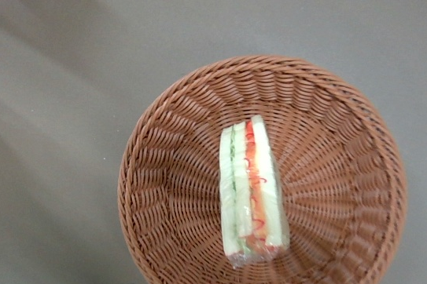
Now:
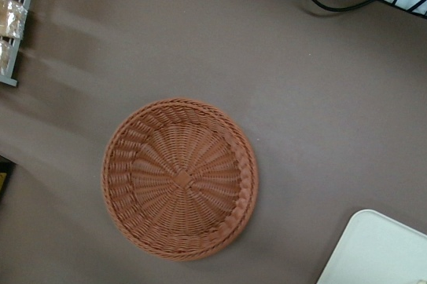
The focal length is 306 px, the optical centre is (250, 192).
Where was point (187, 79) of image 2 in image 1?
[299, 27]
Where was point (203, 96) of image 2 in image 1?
[320, 63]
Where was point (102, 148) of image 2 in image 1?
[125, 115]
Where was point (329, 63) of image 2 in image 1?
out of view
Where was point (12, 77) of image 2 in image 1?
out of view
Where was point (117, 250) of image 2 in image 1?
[123, 281]
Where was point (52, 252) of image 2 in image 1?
[16, 261]
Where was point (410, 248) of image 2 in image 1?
out of view
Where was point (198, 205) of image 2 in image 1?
hidden
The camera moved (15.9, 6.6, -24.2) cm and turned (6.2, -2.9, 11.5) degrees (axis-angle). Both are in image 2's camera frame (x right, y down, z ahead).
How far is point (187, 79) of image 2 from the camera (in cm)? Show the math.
Same point in image 1: (299, 27)
Lens distortion: small
Without the rotation = (299, 27) rotated by (-6.2, 2.9, -11.5) degrees = (283, 59)
Shift in x = 283 - 187 = 96 px
Pixels from centre = 283 - 250 = 33 px
Depth = (focal length * move right - pixels from centre * move ahead) / shift = (306 * 15.9 - 33 * (-24.2)) / 96 = (4865.4 - (-798.6)) / 96 = 5664 / 96 = 59.0 cm
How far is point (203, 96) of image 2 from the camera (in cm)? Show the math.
Same point in image 1: (320, 63)
Lens distortion: small
Without the rotation = (320, 63) rotated by (-6.2, 2.9, -11.5) degrees = (310, 87)
Shift in x = 310 - 203 = 107 px
Pixels from centre = 310 - 250 = 60 px
Depth = (focal length * move right - pixels from centre * move ahead) / shift = (306 * 15.9 - 60 * (-24.2)) / 107 = (4865.4 - (-1452)) / 107 = 6317.4 / 107 = 59.0 cm
